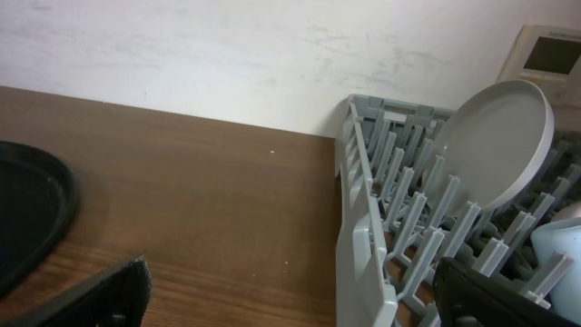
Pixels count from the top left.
Along the approach vector, what's the offset from the TCP to the white round plate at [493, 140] in metres?

0.275

Work out how far left or right the white round plate is from the claw. Measure in metres.

0.256 to the right

